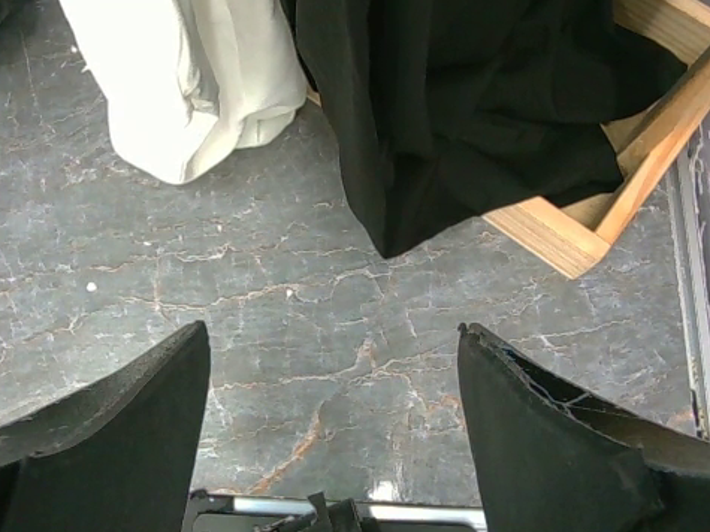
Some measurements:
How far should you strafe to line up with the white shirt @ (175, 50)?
2.8 in left.
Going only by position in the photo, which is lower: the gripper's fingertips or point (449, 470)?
Point (449, 470).
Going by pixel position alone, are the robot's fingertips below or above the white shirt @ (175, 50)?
Below.
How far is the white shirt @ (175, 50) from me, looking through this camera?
About 10.2 in.
